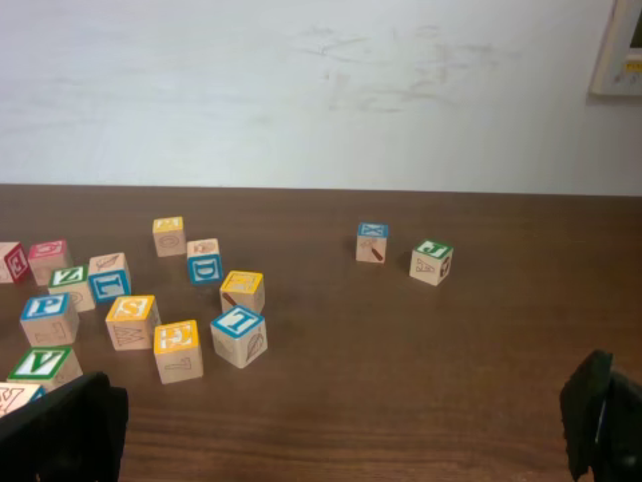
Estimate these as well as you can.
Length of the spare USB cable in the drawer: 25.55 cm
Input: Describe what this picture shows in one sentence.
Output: Wooden alphabet blocks are scattered on a dark brown wooden table against a pale wall, with black gripper fingers at the lower left and right edges.
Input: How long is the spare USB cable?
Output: 25.55 cm
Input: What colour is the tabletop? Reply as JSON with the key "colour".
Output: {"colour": "dark brown"}
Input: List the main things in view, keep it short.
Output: Letter blocks, wooden table, wall, black gripper fingers, part of a white device
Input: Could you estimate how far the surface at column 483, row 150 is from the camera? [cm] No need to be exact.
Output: ~60 centimetres
